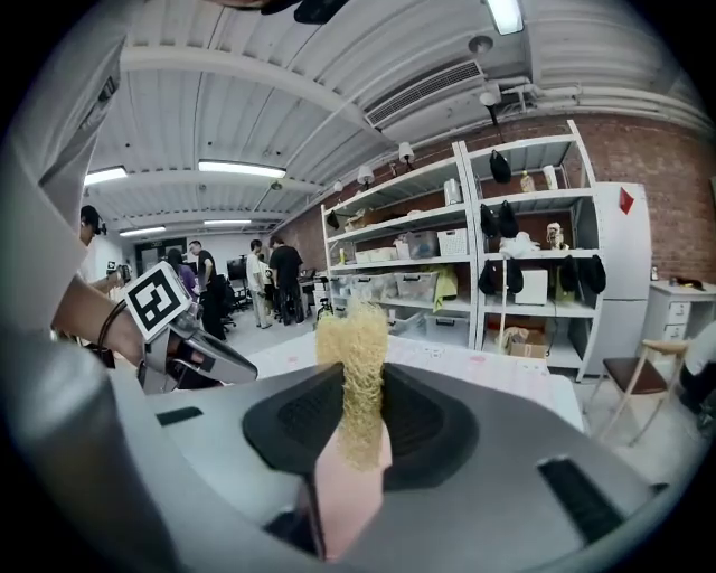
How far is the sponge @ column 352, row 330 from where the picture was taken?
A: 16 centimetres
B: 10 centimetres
B: 10 centimetres
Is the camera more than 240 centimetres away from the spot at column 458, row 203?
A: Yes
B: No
B: No
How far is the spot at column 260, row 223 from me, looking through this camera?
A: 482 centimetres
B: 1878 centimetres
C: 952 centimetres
A: 482 centimetres
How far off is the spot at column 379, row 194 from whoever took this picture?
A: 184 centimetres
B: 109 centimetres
A: 184 centimetres
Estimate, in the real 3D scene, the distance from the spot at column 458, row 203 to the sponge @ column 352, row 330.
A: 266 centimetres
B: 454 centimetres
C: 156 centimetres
C: 156 centimetres
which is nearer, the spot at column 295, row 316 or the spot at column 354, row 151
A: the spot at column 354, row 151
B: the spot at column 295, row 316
A: the spot at column 354, row 151
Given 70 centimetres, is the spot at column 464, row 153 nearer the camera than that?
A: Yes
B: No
B: No
